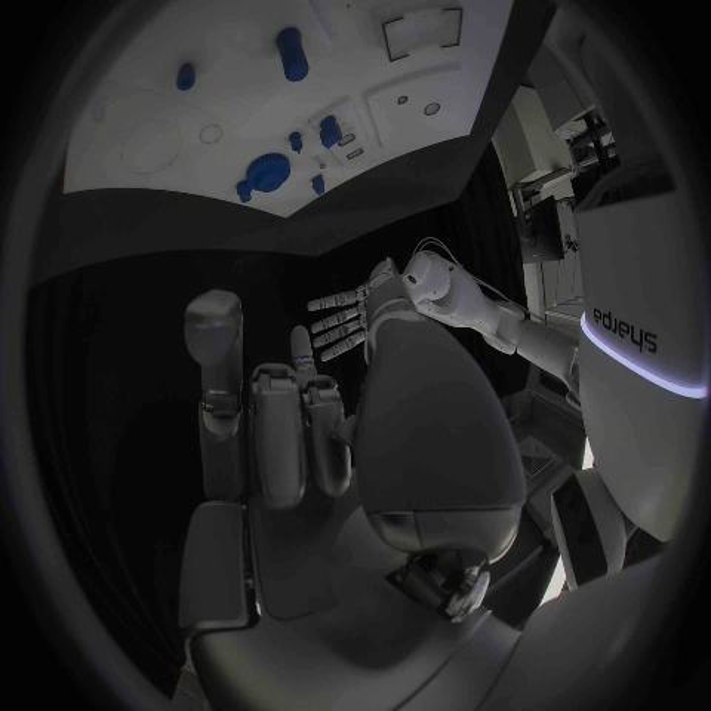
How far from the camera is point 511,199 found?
0.98m

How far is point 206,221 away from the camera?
9.82 inches

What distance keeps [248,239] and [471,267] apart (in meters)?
1.28

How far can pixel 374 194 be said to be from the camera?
1.330ft

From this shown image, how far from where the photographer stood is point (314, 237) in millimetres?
563

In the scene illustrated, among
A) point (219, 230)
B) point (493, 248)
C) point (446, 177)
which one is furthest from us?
point (493, 248)

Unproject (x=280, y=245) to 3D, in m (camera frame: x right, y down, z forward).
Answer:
(-0.198, -0.248, 0.509)

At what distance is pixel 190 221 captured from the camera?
22.2 centimetres

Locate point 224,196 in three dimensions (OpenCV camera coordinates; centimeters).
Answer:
(-18.4, -18.5, 21.9)

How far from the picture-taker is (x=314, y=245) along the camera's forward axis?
62.5 cm

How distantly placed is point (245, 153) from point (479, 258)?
1.38m

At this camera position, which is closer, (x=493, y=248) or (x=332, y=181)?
(x=332, y=181)

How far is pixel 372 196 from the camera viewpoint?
411 mm

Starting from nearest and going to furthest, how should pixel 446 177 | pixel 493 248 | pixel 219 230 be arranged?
pixel 219 230, pixel 446 177, pixel 493 248

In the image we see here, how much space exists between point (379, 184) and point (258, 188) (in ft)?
0.87

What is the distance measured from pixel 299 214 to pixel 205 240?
203mm

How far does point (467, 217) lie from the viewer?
109.0 cm

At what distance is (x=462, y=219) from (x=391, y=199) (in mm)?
1002

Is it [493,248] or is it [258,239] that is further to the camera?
[493,248]

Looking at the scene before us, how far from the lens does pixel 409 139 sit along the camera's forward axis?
22.8cm

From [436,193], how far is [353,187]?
283 mm

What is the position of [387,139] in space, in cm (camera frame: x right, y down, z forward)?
(5.3, -25.0, 22.1)

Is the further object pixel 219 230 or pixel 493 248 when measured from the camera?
pixel 493 248
